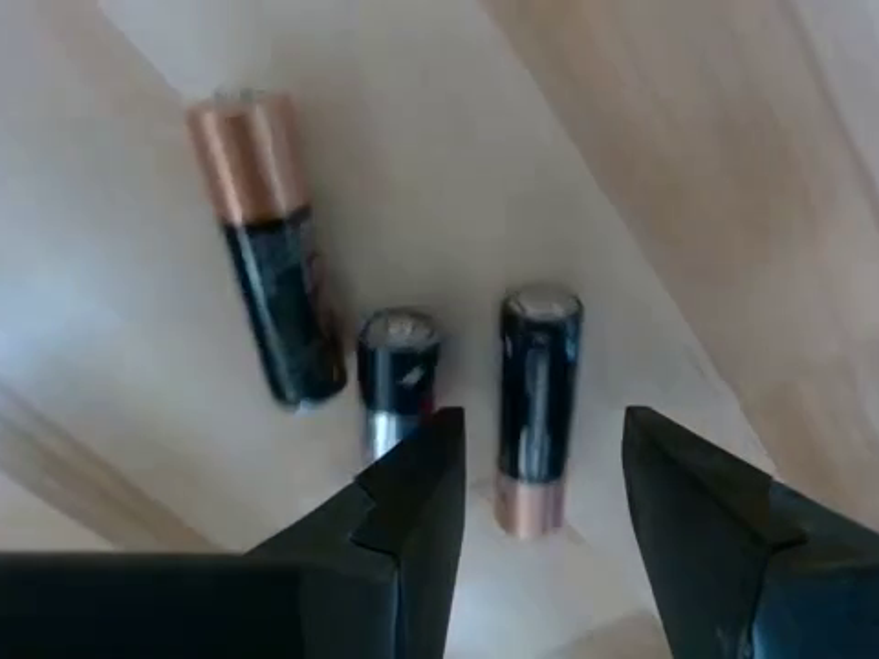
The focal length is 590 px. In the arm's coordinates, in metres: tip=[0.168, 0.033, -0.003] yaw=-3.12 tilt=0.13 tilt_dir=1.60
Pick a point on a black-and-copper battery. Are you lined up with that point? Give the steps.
Black-and-copper battery: pixel (539, 308)
Where the gripper would land: (541, 437)
Offset right in the image ≈ -0.001 m
Offset up in the image ≈ 0.026 m
Image right, in the arm's axes = (cos(yaw), sin(yaw)) = (cos(-3.12), sin(-3.12)) = (-1.000, -0.022)
Image up, in the arm's axes = (-sin(yaw), cos(yaw)) = (0.022, -1.000)
Move = offset right × image right + offset up × image up = -0.001 × (-1.000, -0.022) + 0.026 × (0.022, -1.000) = (0.002, -0.026) m
New position = tip + move = (0.168, 0.033) + (0.002, -0.026) = (0.170, 0.007) m
Length of the move = √(0.002² + (-0.026)²) = 0.026 m
Lined up (within 0.02 m)? 0.026 ≥ 0.02, so no
